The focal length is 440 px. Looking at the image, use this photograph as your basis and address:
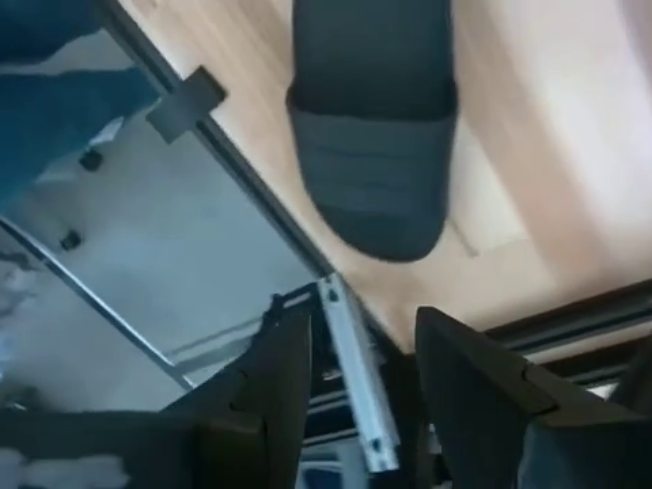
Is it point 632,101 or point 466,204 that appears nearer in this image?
point 632,101

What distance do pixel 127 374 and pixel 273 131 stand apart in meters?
1.86

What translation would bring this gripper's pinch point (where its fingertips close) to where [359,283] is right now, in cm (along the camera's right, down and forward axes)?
(1.8, 1.4, 26.5)

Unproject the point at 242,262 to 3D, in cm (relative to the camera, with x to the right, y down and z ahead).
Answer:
(-25.9, 5.7, 136.4)

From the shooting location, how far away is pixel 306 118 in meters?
0.25

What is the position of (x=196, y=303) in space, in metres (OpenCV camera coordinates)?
(-0.450, 0.205, 1.521)

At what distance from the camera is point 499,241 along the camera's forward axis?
322mm

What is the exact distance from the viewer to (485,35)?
24.8 cm

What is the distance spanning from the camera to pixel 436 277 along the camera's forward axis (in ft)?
1.16

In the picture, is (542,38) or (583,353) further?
(583,353)

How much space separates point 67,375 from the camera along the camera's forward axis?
1.95 m

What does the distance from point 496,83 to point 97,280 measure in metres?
1.60

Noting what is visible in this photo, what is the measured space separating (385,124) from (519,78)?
91mm

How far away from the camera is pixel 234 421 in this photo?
47 mm

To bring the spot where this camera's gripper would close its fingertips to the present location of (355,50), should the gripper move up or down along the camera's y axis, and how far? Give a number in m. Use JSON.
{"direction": "up", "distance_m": 0.126}

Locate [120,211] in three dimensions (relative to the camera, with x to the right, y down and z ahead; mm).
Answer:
(-630, -102, 1339)

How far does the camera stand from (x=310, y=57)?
25.2 centimetres

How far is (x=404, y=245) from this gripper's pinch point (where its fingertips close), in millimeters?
197

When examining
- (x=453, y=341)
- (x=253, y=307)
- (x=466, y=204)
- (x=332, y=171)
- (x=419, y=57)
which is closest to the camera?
(x=453, y=341)

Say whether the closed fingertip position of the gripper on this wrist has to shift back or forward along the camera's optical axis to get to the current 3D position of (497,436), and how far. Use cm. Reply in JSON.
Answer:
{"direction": "back", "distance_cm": 4.3}

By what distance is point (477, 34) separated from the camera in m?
0.25

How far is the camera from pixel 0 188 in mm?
545

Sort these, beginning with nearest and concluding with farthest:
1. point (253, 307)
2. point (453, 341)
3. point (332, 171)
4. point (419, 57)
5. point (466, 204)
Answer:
1. point (453, 341)
2. point (419, 57)
3. point (332, 171)
4. point (466, 204)
5. point (253, 307)

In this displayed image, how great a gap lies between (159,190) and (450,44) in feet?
3.81

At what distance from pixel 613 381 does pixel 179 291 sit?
1.36 meters

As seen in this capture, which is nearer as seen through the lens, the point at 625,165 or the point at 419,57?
the point at 419,57

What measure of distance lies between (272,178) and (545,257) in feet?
0.69
